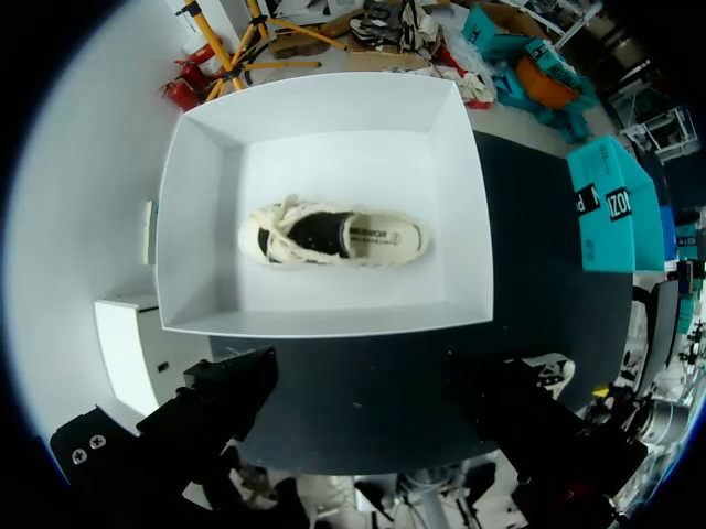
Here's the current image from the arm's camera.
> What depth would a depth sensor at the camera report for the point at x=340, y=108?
27.7 centimetres.
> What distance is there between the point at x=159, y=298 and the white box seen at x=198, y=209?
15.0 centimetres.
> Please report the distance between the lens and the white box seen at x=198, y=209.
28.4 centimetres.
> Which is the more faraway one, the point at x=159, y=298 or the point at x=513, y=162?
The point at x=513, y=162.
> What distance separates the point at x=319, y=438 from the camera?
34.7 centimetres.
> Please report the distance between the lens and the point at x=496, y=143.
34.7 centimetres.
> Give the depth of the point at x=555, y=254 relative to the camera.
34.9 centimetres.
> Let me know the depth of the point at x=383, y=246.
31.8 centimetres.
